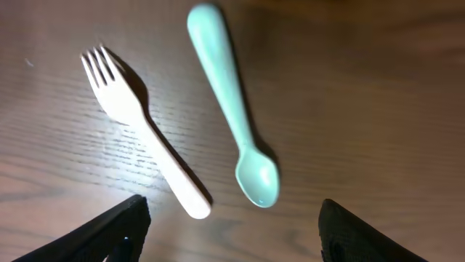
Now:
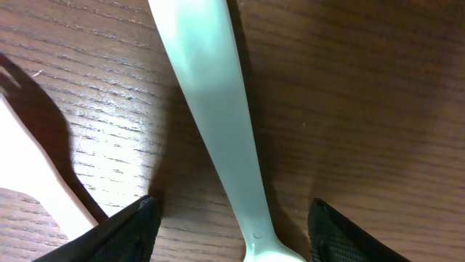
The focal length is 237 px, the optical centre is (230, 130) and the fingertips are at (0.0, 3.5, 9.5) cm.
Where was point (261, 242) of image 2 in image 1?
[246, 150]
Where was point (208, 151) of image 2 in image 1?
[218, 100]
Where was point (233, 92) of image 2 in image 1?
[228, 71]
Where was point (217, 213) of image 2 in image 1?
[222, 136]
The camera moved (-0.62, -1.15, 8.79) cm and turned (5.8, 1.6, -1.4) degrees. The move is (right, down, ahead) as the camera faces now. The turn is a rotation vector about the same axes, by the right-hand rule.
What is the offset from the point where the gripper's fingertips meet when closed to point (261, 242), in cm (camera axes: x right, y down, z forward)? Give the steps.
Match in image 1: (246, 150)
Lens distortion: small
Corrected for the turn = (246, 150) rotated by (-5.8, -1.6, 1.4) degrees = (239, 175)
Shift in y = 175 − 242 = -67 px
Pixels from centre = 175 − 130 = 45 px
Depth = (focal length × move down − pixels from centre × move ahead) ÷ shift = (237 × (-1.15) − 45 × 8.79) ÷ (-67) = (-272.55 − 395.55) ÷ (-67) = -668.1 ÷ (-67) = 10.0 cm
Right of the camera = (x − centre x) × depth ÷ focal length = (261 − 230) × 10.0 ÷ 237 = 1.3 cm
Down from the camera = (y − centre y) × depth ÷ focal length = (242 − 130) × 10.0 ÷ 237 = 4.7 cm
Offset = (right, down, depth) − fingertips = (1.3, 4.7, 10.0) − (0.0, 3.5, 9.5) = (1.3, 1.2, 0.5) cm
Would the fingertips close on that exact spot? maybe
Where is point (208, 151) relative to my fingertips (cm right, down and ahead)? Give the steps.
Match in image 1: (218, 100)
Lens distortion: small
Corrected for the turn = (218, 100) rotated by (-5.8, -1.6, 1.4) degrees = (212, 124)
Shift in y = 124 − 151 = -27 px
Pixels from centre = 124 − 130 = -6 px
Depth = (focal length × move down − pixels from centre × move ahead) ÷ shift = (237 × (-1.15) − (-6) × 8.79) ÷ (-27) = (-272.55 − (-52.74)) ÷ (-27) = -219.81 ÷ (-27) = 8.1 cm
Right of the camera = (x − centre x) × depth ÷ focal length = (208 − 230) × 8.1 ÷ 237 = -0.8 cm
Down from the camera = (y − centre y) × depth ÷ focal length = (151 − 130) × 8.1 ÷ 237 = 0.7 cm
Offset = (right, down, depth) − fingertips = (-0.8, 0.7, 8.1) − (0.0, 3.5, 9.5) = (-0.8, -2.8, -1.4) cm
Would the fingertips close on that exact spot? no
